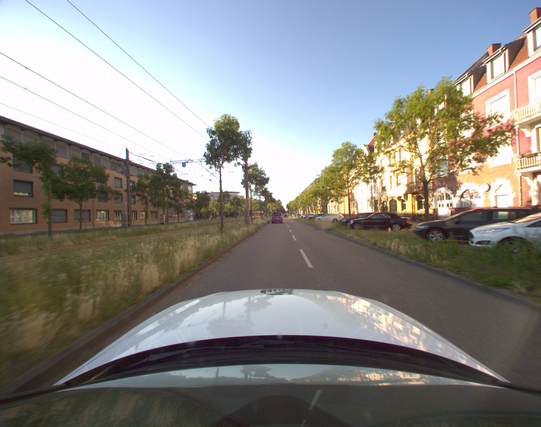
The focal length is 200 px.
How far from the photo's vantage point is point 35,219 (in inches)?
1082

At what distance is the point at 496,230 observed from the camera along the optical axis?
6.05 metres

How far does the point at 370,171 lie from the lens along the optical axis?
22.4 meters

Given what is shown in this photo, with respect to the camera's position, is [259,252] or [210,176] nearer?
[259,252]

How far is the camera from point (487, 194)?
54.9 ft

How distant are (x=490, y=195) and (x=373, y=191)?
20724 mm

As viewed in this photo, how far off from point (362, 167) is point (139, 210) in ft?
159

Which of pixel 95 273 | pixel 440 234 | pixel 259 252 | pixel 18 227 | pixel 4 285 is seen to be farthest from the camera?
pixel 18 227

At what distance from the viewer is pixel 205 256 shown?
6.43m

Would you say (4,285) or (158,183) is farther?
(158,183)

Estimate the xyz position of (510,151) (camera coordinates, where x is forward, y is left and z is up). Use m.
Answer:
(14.93, -17.43, 4.40)

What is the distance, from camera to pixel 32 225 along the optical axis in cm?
2682

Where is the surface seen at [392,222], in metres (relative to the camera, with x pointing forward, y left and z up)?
(14.36, -8.37, -0.70)

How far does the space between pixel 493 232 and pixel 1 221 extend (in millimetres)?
42660

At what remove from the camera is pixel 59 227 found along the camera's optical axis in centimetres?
3002

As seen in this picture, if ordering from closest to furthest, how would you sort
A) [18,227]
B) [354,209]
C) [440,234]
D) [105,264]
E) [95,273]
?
[95,273]
[105,264]
[440,234]
[18,227]
[354,209]

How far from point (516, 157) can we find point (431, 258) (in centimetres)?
1539

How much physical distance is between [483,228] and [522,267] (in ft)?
8.40

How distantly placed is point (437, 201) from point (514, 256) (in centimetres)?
2124

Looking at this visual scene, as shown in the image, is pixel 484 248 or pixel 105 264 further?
pixel 484 248

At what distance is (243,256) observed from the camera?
737cm

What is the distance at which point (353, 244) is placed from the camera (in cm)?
979

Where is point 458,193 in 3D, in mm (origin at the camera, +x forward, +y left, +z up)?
(19442, -17688, 1813)
